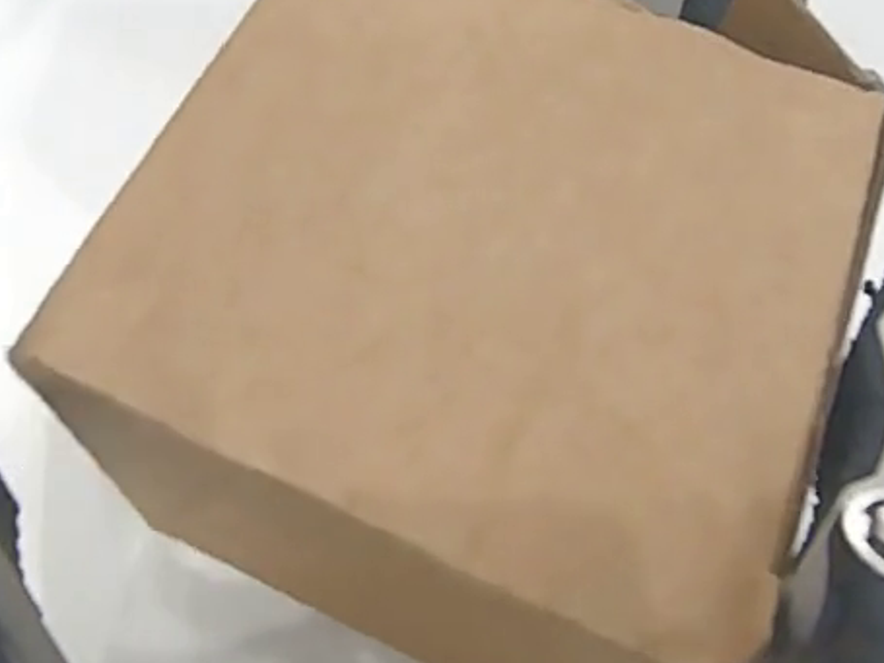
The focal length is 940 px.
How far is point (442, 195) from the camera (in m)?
0.116
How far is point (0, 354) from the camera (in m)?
0.178
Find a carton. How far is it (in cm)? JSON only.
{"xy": [453, 319], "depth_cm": 10.9}
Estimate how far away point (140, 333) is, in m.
0.101
